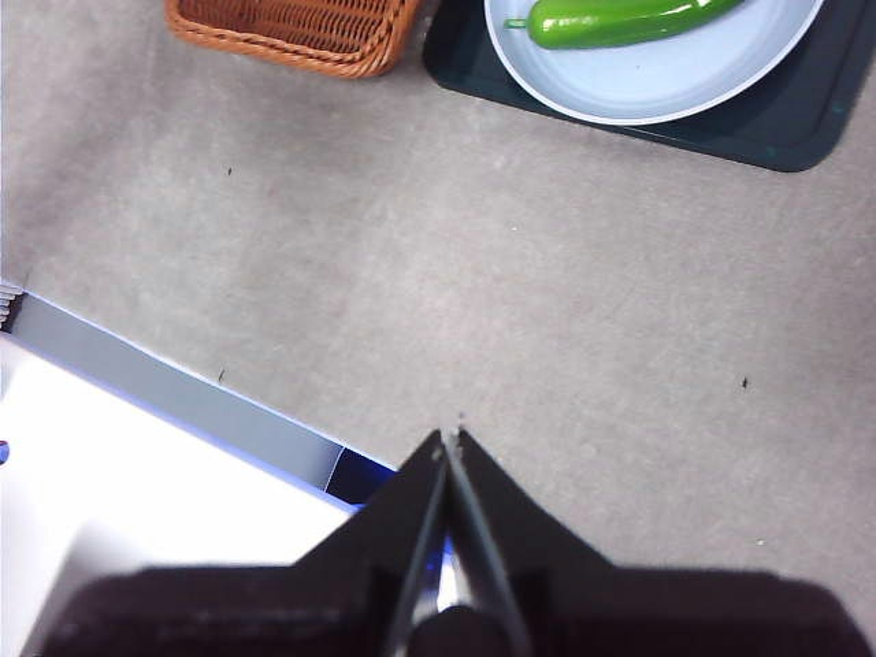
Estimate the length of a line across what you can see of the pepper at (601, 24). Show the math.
Real size: about 12.1 cm
Edge pixels: (504, 24), (701, 24)
Size in the image = 701 - 504 = 197 px
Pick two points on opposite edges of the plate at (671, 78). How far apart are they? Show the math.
Real size: about 15.7 cm
Edge pixels: (503, 62), (778, 62)
Size in the image = 778 - 503 = 275 px
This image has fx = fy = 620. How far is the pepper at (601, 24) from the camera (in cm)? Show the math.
Depth = focal length * real size / size in the image = 620 * 12.1 / 197 = 38.1 cm
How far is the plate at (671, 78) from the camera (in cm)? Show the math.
Depth = focal length * real size / size in the image = 620 * 15.7 / 275 = 35.4 cm
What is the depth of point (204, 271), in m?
0.477
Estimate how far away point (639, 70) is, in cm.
39.0
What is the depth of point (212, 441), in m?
0.458
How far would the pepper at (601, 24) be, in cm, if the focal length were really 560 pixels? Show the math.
Depth = focal length * real size / size in the image = 560 * 12.1 / 197 = 34.4 cm
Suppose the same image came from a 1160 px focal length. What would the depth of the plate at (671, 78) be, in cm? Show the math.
Depth = focal length * real size / size in the image = 1160 * 15.7 / 275 = 66.2 cm
